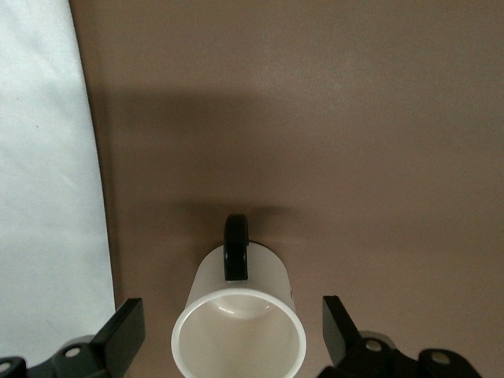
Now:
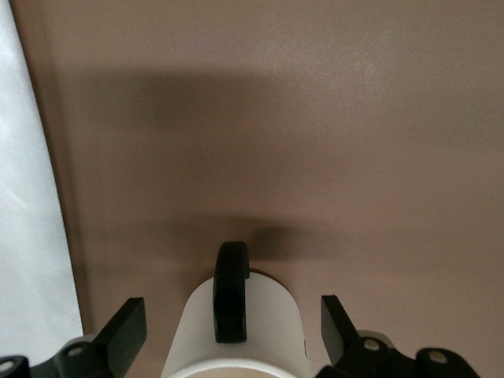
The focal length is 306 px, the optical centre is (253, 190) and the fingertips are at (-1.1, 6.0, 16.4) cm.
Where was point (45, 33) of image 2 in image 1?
[100, 60]
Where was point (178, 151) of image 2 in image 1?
[194, 149]
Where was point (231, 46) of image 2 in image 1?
[235, 69]
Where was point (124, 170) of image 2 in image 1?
[152, 162]
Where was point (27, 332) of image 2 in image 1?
[70, 293]
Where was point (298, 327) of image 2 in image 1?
[287, 281]
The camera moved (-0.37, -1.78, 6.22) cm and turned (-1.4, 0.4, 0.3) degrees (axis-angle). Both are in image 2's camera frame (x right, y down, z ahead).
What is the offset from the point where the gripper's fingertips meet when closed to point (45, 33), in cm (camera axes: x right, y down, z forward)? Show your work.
Match in image 1: (100, 60)
Lens distortion: small
With the camera's turn undone = (100, 60) rotated by (1.4, -0.4, -0.3) degrees = (95, 51)
Shift in x = 95 − 45 = 50 px
Pixels from centre = 95 − 253 = -158 px
Depth = (focal length × move right − pixels from centre × move ahead) / shift = (306 × (-0.37) − (-158) × 6.22) / 50 = (-113.22 − (-982.76)) / 50 = 869.54 / 50 = 17.4 cm
Right of the camera ≈ -12.0 cm
Down from the camera ≈ -9.0 cm
From the fingertips = (right, down, depth) − fingertips = (-12.0, -9.0, 17.4) − (-1.1, 6.0, 16.4) = (-10.9, -15.0, 1.0) cm
Between the fingers? no
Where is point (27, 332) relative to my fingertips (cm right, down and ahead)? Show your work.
Match in image 1: (70, 293)
Lens distortion: small
With the camera's turn undone = (70, 293) rotated by (1.4, -0.4, -0.3) degrees = (69, 286)
Shift in y = 286 − 332 = -46 px
Pixels from centre = 286 − 190 = 96 px
Depth = (focal length × move down − pixels from centre × move ahead) / shift = (306 × (-1.78) − 96 × 6.22) / (-46) = (-544.68 − 597.12) / (-46) = -1141.8 / (-46) = 24.8 cm
Right of the camera ≈ -18.6 cm
Down from the camera ≈ 11.7 cm
From the fingertips = (right, down, depth) − fingertips = (-18.6, 11.7, 24.8) − (-1.1, 6.0, 16.4) = (-17.5, 5.7, 8.4) cm
Between the fingers? no
